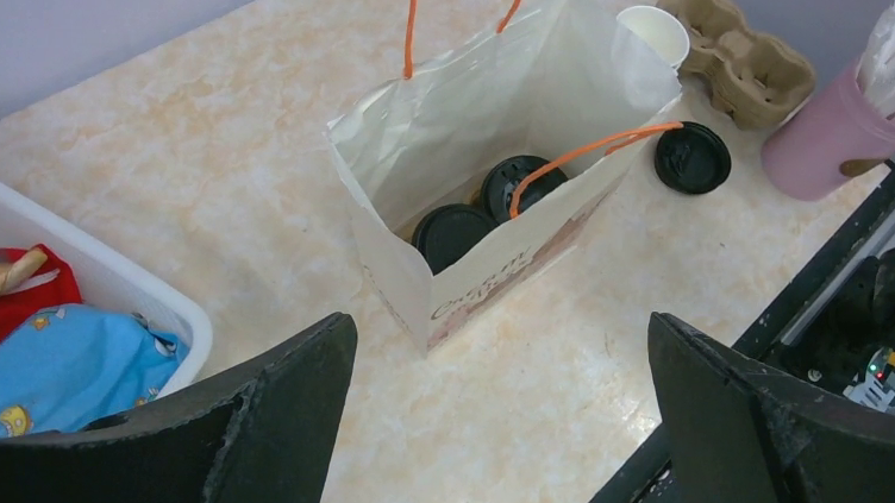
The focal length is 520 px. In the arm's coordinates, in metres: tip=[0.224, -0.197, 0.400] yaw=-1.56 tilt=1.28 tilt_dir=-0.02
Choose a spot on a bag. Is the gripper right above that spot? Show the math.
Bag: pixel (556, 81)
Going straight down, the gripper lands at: (452, 434)
Error right in the image: about 0.068 m
Error up in the image: about 0.267 m
Image right, in the arm's axes = (cos(yaw), sin(yaw)) = (cos(-1.56), sin(-1.56)) = (0.011, -1.000)
Image up, in the arm's axes = (-sin(yaw), cos(yaw)) = (1.000, 0.011)
Move = error right * image right + error up * image up = 0.068 * (0.011, -1.000) + 0.267 * (1.000, 0.011) = (0.268, -0.065) m
Target = tip + move = (0.224, -0.197) + (0.268, -0.065) = (0.492, -0.262) m
Length of the move = sqrt(0.268^2 + (-0.065)^2) = 0.276 m
Lined up (within 0.02 m)? 0.276 >= 0.02, so no
